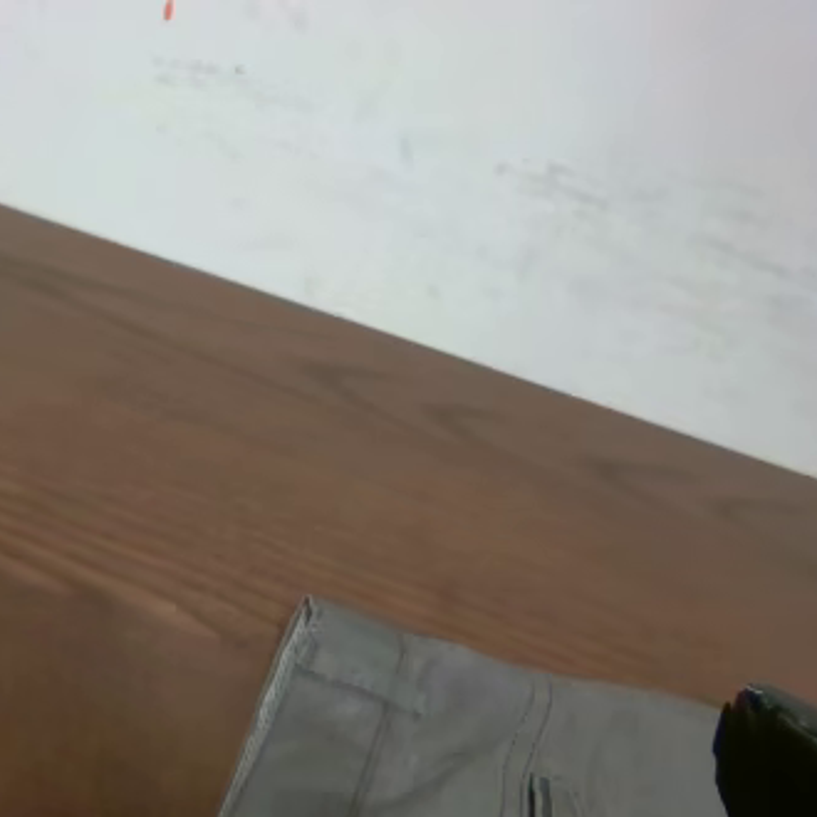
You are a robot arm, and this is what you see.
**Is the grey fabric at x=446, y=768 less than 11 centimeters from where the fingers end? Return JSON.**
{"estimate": false}

